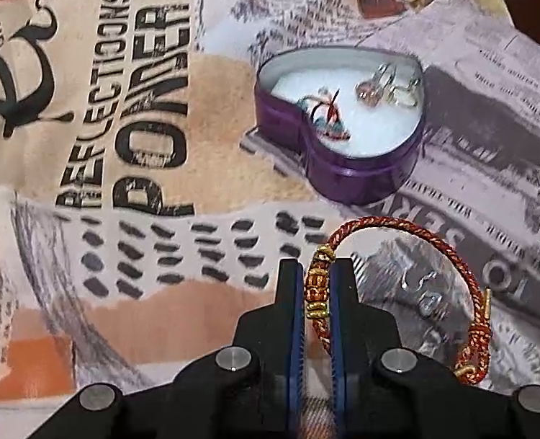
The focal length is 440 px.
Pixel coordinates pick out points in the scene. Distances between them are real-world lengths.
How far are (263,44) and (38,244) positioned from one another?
19.8 cm

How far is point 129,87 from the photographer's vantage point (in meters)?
0.262

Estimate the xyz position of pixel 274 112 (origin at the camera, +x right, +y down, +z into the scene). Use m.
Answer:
(0.002, -0.058, 0.236)

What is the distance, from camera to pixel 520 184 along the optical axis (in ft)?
0.729

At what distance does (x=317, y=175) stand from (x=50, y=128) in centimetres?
15.5

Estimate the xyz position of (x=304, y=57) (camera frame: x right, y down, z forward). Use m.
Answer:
(0.020, -0.097, 0.254)

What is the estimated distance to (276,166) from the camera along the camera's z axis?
24.1cm

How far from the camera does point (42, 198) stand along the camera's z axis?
0.194 metres

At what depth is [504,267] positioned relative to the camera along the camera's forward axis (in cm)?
19.7

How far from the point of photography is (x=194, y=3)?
30.9 cm

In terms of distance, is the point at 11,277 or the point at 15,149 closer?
the point at 11,277

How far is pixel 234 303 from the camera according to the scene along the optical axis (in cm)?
18.1

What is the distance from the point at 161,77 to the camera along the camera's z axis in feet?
0.834

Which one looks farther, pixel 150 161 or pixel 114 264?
pixel 150 161

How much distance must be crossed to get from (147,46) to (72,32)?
2.40 inches

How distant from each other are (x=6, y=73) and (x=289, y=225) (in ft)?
0.677

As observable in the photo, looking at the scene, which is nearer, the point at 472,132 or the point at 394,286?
the point at 394,286

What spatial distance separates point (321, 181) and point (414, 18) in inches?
8.47

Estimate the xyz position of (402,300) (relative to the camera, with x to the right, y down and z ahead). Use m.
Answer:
(0.059, 0.037, 0.191)

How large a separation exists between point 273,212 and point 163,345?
94 mm

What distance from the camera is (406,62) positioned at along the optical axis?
24.7cm

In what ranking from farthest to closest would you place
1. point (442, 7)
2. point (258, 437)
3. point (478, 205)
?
point (442, 7) → point (478, 205) → point (258, 437)

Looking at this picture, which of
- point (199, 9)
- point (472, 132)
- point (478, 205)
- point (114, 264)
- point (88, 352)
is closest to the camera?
point (88, 352)
